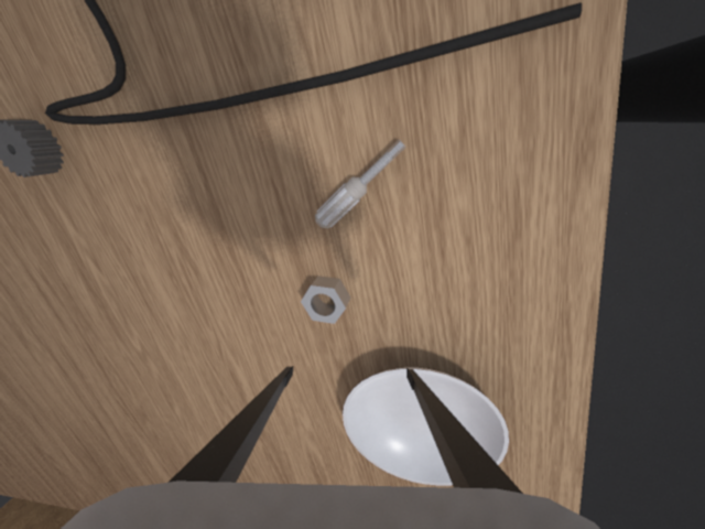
Prompt: Find the real distance, not the image one, between the bowl seen at <403, 428> and pixel <455, 160>. In inches, please. A rough figure will do.
Response: About 10 inches.

Prompt: Range to the screwdriver seen at <354, 190> (inches)? A rough figure will do.
Response: About 8 inches.

Prompt: If I'm looking through this camera, how far away is the bowl seen at <403, 428> (inches)? A rough figure will do.
Response: About 12 inches.

